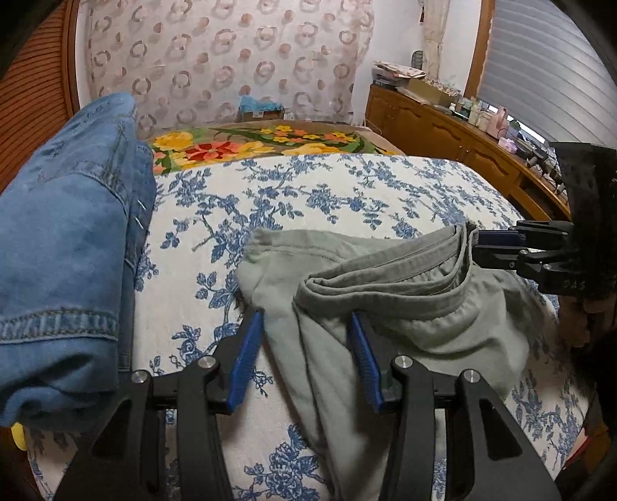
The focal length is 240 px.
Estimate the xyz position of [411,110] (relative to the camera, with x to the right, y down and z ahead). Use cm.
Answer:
(77.8, -107.7, 139.4)

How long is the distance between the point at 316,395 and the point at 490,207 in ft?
1.184

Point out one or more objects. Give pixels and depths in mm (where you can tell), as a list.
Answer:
- grey pants (386,308): 111 mm
- folded jeans (62,247)
- bed (316,193): 225 mm

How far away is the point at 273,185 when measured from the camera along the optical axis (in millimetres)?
228

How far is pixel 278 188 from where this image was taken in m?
0.224

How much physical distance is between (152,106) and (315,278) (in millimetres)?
1993

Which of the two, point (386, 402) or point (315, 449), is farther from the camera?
point (315, 449)

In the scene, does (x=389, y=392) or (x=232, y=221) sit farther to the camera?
(x=232, y=221)

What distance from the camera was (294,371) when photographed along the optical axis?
10.4cm

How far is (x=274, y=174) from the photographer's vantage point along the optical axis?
0.796 ft

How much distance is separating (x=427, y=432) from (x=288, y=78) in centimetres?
204.6

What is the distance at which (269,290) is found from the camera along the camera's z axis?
0.127 m

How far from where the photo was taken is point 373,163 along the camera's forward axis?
0.290 metres

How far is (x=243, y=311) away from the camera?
0.137 metres

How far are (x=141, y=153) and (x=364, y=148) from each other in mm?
1043

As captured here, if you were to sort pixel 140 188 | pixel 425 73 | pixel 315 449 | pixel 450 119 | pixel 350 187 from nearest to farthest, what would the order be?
1. pixel 315 449
2. pixel 140 188
3. pixel 350 187
4. pixel 450 119
5. pixel 425 73

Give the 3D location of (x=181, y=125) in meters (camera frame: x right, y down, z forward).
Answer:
(-0.987, -1.031, 1.470)

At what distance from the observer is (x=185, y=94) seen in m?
1.301
